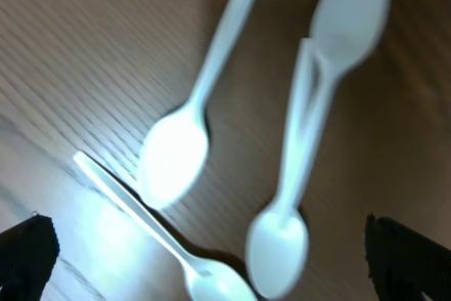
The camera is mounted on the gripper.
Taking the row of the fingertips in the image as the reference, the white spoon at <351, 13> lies above it.
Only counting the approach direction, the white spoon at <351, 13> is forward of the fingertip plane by 128 millimeters.
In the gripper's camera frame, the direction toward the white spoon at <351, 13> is up.
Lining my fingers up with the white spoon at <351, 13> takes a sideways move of 84 millimeters right.
